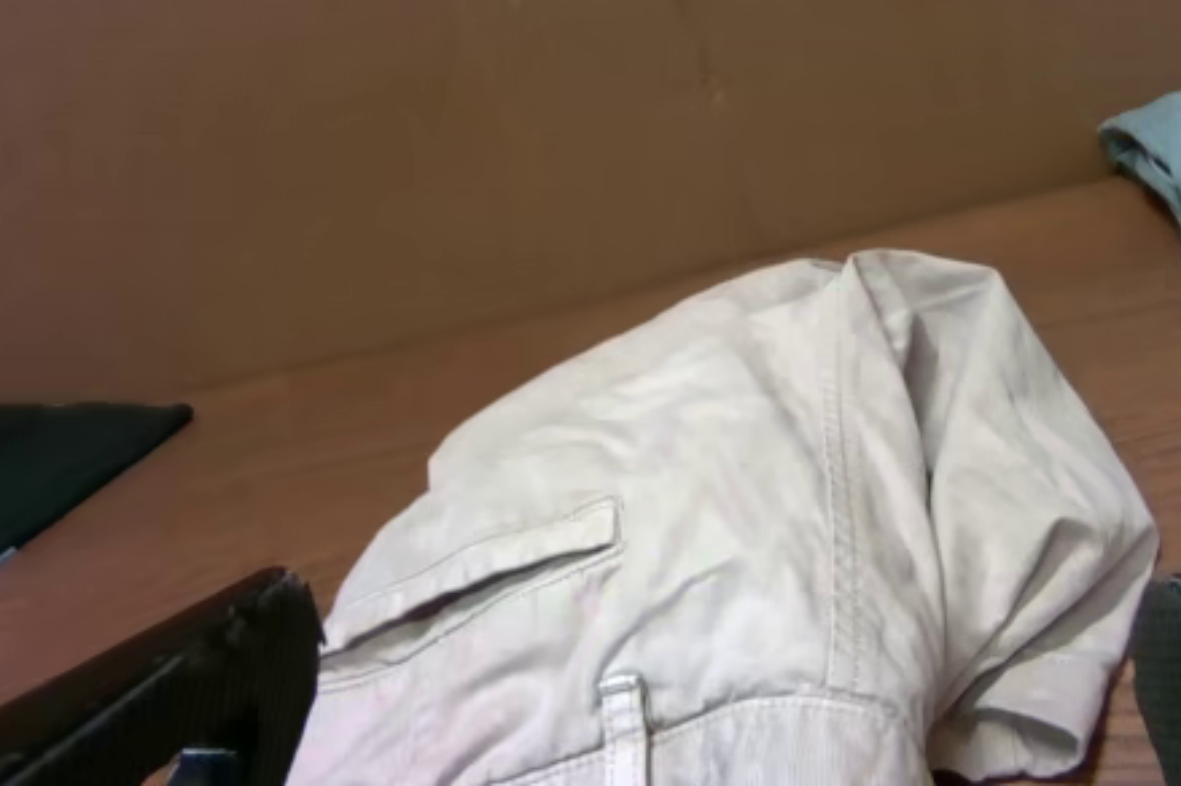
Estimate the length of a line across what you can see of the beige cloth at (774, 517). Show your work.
Physical size ≈ 27.1 cm
Opposite edges: (392, 520), (1148, 516)
Size in pixels = √((1148 − 392)² + (520 − 516)²) = 756 px
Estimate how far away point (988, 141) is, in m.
0.59
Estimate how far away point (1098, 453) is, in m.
0.31
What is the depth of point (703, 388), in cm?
33.4
